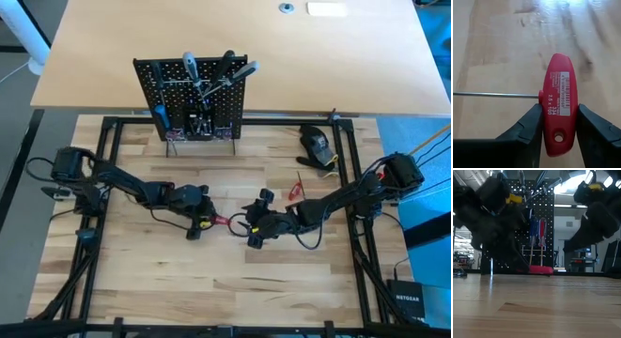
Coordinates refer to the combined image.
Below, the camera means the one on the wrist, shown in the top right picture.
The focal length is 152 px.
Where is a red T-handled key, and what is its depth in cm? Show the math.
Location: (559, 105)
Endpoints: (542, 106), (577, 102)
Apparent size = √((577 - 542)² + (106 - 102)²) = 35 px
Real size ≈ 2.3 cm
Depth = focal length · real size / apparent size = 152 · 2.3 / 35 = 10.0 cm
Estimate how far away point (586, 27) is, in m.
0.192
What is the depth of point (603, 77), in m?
0.155
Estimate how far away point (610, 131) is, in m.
0.065
